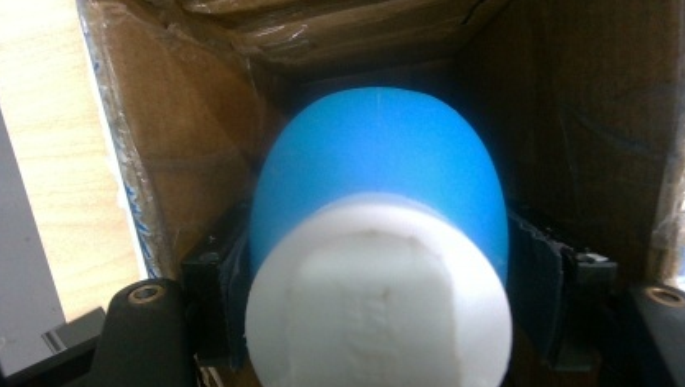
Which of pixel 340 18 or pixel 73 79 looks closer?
pixel 340 18

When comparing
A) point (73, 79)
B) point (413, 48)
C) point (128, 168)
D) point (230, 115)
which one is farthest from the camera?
point (73, 79)

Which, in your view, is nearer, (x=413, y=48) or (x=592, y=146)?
(x=592, y=146)

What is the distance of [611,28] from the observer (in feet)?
0.239

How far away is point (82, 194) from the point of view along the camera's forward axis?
26.6 cm

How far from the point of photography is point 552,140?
3.86 inches

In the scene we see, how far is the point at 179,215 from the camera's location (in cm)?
7.0

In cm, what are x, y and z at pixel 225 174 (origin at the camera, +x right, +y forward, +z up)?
(-3.0, 9.2, 0.5)

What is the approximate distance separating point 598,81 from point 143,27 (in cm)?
9.9

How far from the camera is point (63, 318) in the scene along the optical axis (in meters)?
0.289

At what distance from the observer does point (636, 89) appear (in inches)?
2.69

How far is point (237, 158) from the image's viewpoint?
4.46 inches

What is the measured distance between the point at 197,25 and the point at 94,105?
0.208 meters

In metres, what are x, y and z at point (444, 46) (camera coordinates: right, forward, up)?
(0.050, 0.176, 0.073)

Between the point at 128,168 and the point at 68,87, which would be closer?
the point at 128,168

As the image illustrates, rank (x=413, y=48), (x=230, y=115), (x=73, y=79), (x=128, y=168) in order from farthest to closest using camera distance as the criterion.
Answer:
(x=73, y=79) → (x=413, y=48) → (x=230, y=115) → (x=128, y=168)

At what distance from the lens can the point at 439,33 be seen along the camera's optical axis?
14.8 centimetres

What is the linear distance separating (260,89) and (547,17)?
9.9 centimetres

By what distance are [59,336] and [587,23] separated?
1.284 ft

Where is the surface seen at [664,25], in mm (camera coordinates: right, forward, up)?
(56, 62, 29)

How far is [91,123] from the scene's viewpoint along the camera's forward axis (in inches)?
10.05

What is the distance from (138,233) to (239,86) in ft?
0.215

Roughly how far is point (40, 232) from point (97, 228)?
49 millimetres
